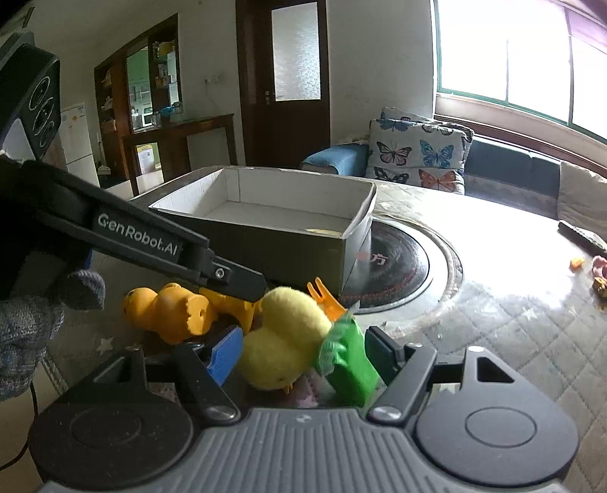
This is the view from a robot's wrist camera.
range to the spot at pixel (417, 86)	1.56m
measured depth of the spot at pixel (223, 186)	0.50m
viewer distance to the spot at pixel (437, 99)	1.98m
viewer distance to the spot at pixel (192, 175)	0.79m
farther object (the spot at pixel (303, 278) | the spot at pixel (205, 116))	the spot at pixel (205, 116)
